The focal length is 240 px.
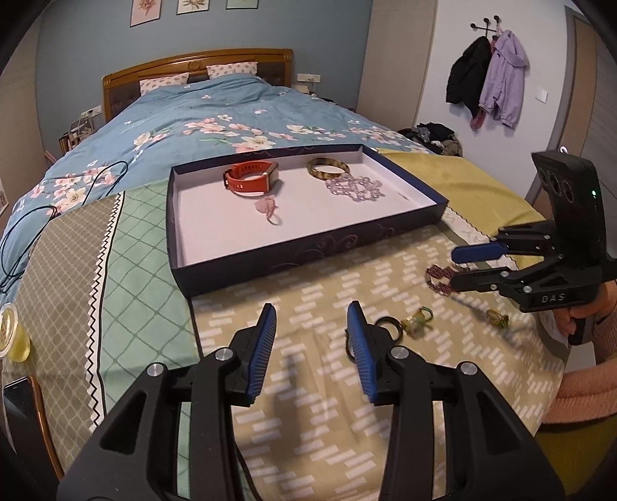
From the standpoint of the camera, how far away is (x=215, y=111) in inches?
32.65

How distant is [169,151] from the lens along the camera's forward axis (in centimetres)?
46.5

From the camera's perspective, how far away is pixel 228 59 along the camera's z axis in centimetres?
149.1

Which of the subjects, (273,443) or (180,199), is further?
(180,199)

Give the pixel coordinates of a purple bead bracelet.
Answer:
(437, 277)

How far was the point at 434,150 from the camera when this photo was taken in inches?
56.34

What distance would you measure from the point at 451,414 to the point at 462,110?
2.010m

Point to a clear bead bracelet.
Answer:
(354, 187)

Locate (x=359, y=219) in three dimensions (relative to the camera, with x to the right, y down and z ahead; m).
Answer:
(0.052, -0.031, 0.252)

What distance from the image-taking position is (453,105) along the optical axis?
4.476 ft

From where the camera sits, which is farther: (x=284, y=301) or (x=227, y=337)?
(x=284, y=301)

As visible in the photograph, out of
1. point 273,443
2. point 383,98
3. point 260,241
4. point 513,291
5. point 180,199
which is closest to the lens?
point 273,443

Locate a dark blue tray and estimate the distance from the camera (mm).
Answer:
(308,250), 186 mm

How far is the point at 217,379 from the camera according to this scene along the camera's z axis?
63 millimetres

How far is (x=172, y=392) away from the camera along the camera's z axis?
0.061m

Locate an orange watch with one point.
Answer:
(250, 179)

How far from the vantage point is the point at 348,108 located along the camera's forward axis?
241.0 cm

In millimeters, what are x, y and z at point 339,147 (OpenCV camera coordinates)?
(46, -161, 353)

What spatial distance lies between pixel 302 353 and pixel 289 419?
0.044 metres

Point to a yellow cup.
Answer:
[13,331]

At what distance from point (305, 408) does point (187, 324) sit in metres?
0.095

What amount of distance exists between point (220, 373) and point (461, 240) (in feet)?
0.945

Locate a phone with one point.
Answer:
(23, 408)
